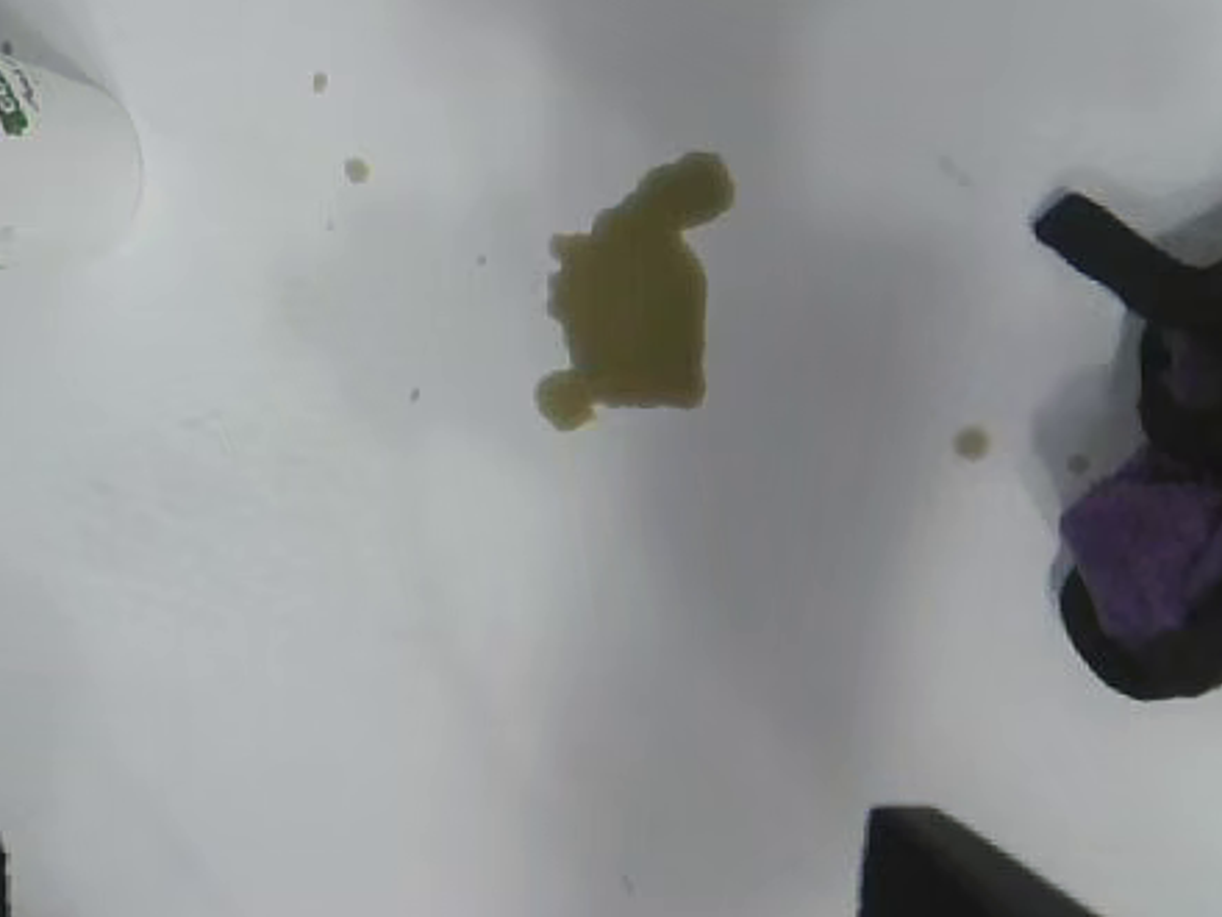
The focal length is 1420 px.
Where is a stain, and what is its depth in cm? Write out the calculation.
Location: (629, 287)
Opposite edges: (623, 408), (649, 173)
Span in pixels = √((649 - 623)² + (408 - 173)²) = 236 px
Actual span ≈ 5.6 cm
Distance from the camera = focal length × actual span / span in pixels = 1420 × 5.6 / 236 = 33.7 cm
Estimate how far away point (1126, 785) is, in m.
0.29
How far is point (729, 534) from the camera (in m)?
0.34
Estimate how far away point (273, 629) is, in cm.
42.9
